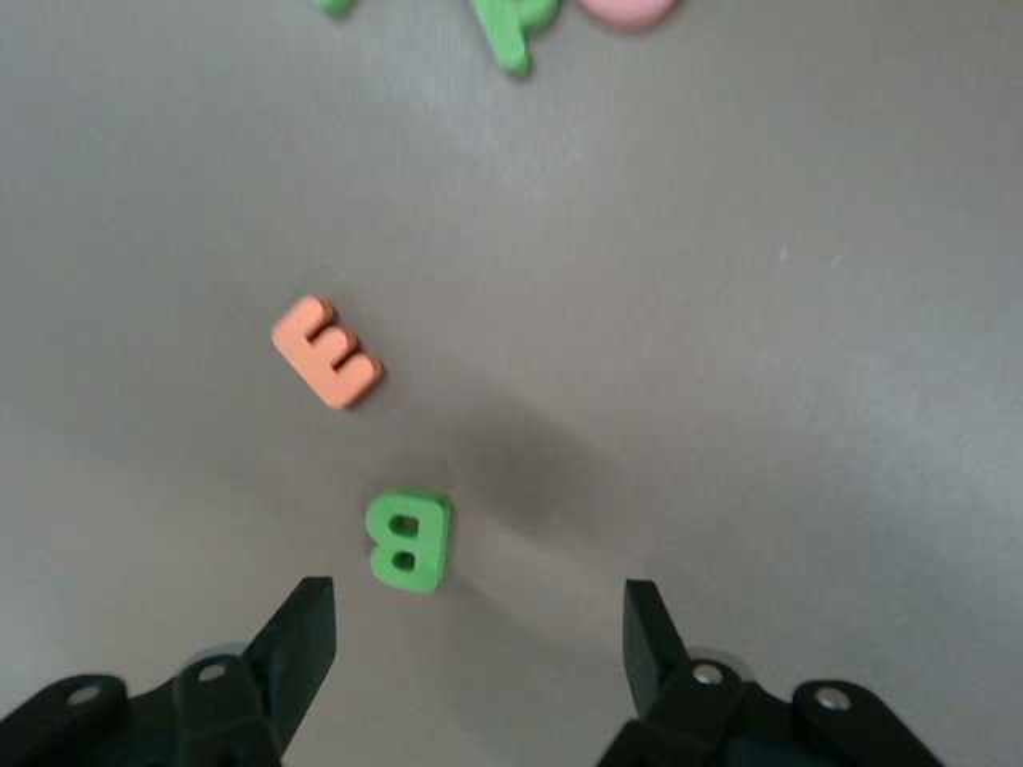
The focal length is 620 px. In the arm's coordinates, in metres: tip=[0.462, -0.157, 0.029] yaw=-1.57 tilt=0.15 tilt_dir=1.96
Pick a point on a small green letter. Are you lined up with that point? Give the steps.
Small green letter: at (406, 520)
Where the gripper would land: (500, 566)
Offset right in the picture ≈ -0.030 m
Offset up in the picture ≈ 0.015 m
Picture right, in the arm's axes = (cos(yaw), sin(yaw)) = (cos(-1.57), sin(-1.57)) = (0.001, -1.000)
Picture up, in the arm's axes = (-sin(yaw), cos(yaw)) = (1.000, 0.001)
Move = offset right × picture right + offset up × picture up = -0.030 × (0.001, -1.000) + 0.015 × (1.000, 0.001) = (0.015, 0.030) m
Goal = tip + move = (0.462, -0.157) + (0.015, 0.030) = (0.477, -0.127) m
Length of the move = √(0.015² + 0.030²) = 0.034 m
Lined up (within 0.02 m)? 0.034 ≥ 0.02, so no
